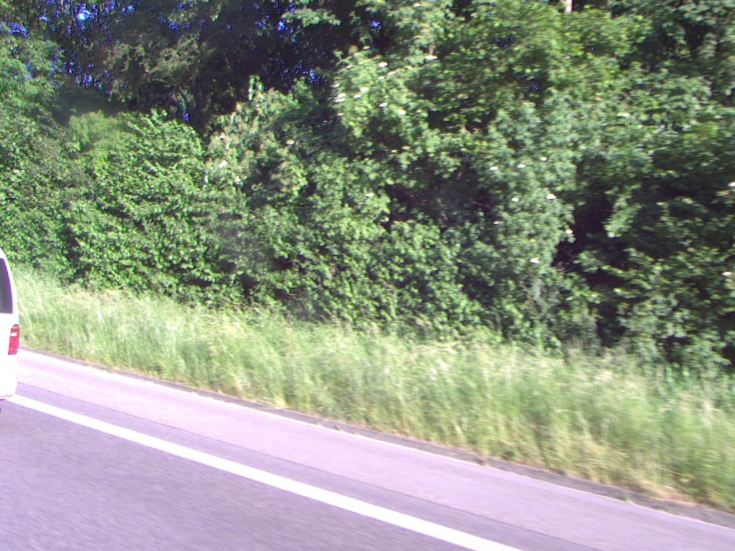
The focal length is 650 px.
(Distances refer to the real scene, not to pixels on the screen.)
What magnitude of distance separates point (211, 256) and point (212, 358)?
526cm

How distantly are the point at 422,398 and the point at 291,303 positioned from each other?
21.6 ft

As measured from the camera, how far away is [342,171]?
13838 millimetres

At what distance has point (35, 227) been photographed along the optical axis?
2074 centimetres

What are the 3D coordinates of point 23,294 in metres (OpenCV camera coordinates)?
(-3.39, 0.19, 6.47)

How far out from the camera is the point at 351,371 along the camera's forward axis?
9.82m

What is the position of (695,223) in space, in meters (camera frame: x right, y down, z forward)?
(5.21, -0.79, 10.31)

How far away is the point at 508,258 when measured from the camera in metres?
11.6

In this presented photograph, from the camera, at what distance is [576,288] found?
11374 mm

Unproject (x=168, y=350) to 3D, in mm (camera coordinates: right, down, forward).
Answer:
(-3548, 1285, 11585)

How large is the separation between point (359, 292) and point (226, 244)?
4.04m

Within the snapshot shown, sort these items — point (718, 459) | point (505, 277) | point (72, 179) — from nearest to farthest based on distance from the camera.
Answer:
point (718, 459) < point (505, 277) < point (72, 179)

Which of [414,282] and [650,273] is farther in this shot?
[414,282]

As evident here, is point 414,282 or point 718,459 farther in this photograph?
point 414,282

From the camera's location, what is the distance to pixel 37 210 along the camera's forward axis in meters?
20.7

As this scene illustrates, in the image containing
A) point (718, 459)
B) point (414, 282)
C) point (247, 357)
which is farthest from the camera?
point (414, 282)

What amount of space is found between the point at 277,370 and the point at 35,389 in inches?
174

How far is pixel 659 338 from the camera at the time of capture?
1119cm

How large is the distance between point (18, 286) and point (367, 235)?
7967 mm

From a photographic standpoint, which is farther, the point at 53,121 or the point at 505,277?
the point at 53,121

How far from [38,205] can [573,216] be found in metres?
16.3

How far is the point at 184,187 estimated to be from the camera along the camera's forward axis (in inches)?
663

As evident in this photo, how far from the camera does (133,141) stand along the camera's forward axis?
1816 cm
